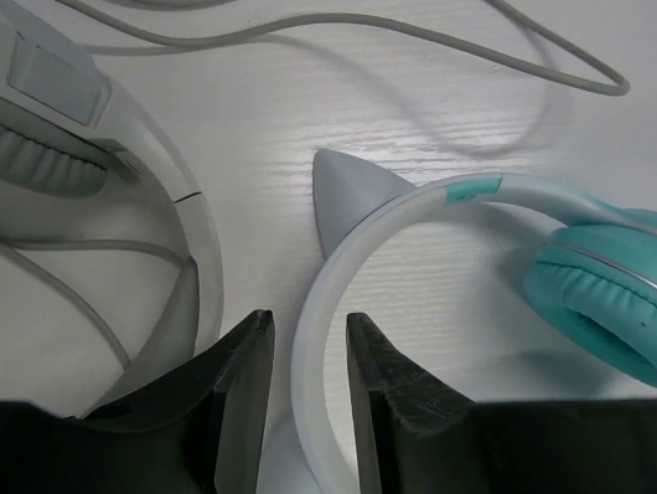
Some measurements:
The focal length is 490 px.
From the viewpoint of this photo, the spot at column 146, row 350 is 19 cm away.
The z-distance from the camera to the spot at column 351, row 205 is 23 cm.
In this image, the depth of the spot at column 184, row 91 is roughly 23 cm.
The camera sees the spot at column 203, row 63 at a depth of 23 cm.
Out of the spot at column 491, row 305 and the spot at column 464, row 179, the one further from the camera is the spot at column 491, row 305.
